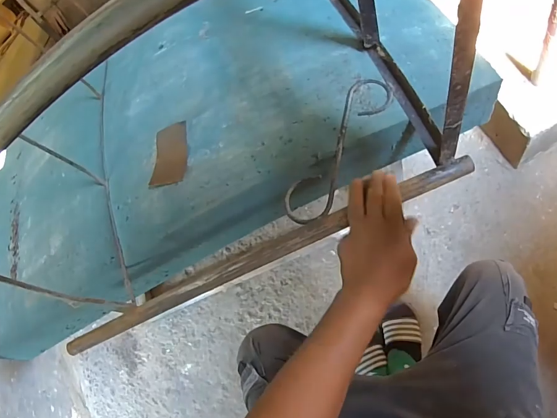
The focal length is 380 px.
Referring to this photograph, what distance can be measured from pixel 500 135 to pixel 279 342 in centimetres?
92.0

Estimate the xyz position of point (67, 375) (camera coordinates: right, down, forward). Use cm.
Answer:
(-105.5, 74.4, 149.8)

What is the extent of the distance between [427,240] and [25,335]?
109.1cm

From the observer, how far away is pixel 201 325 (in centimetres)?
120.2

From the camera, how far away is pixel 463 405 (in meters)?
0.420

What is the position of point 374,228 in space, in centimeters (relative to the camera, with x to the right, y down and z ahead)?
(11.5, 2.3, 44.8)

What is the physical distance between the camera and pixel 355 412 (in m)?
0.493

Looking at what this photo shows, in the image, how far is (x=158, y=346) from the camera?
1242mm

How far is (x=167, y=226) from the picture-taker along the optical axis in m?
0.577

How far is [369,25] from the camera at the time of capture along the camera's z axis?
0.538m

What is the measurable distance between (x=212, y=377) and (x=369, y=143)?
923mm

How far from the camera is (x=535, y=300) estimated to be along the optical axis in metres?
0.852

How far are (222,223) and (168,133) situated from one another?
194mm

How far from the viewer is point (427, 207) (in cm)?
107.6

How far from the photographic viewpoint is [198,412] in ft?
3.602

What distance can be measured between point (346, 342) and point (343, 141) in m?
0.295

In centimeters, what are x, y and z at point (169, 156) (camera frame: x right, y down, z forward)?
(-18.7, -9.1, 62.6)

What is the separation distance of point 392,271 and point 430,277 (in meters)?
0.690
